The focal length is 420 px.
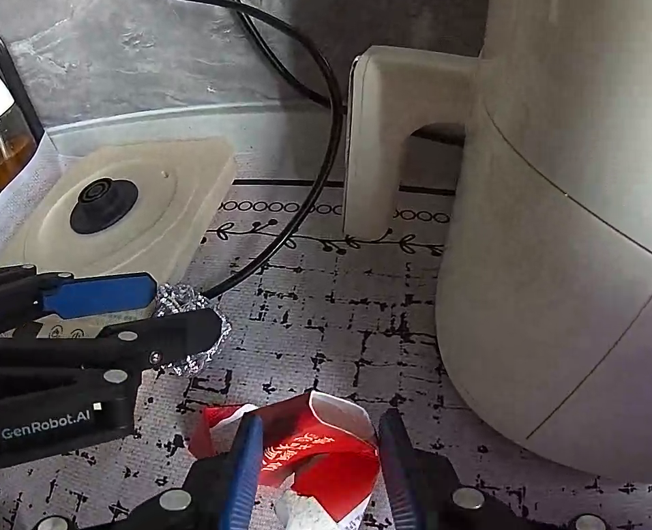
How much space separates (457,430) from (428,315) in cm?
6.7

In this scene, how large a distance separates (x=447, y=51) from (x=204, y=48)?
0.568 feet

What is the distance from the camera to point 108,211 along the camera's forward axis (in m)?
0.265

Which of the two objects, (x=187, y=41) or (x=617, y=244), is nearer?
(x=617, y=244)

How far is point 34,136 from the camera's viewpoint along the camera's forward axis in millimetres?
314

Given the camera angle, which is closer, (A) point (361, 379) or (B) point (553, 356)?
(B) point (553, 356)

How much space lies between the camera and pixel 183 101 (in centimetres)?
31.5

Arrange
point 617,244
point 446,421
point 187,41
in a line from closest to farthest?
point 617,244 < point 446,421 < point 187,41

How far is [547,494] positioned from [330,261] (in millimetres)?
183

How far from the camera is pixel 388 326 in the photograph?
227 mm

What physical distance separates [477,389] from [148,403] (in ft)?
0.548

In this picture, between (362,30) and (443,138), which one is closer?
(362,30)

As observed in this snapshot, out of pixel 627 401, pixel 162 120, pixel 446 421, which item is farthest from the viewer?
pixel 162 120

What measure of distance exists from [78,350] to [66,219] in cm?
21.2

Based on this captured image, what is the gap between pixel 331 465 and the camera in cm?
12.5

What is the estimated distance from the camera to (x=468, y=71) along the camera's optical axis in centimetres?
15.4

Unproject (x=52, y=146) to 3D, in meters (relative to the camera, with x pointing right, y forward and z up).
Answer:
(-0.265, 0.339, 0.124)

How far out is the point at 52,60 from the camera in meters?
0.285

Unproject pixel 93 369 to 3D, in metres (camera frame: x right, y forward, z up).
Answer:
(-0.068, 0.106, -0.029)

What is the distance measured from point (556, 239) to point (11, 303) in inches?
7.94

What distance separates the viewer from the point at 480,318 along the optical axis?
0.151 m

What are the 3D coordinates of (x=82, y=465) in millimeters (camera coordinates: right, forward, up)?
(-132, 179, -104)

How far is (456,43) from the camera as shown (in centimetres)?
24.5
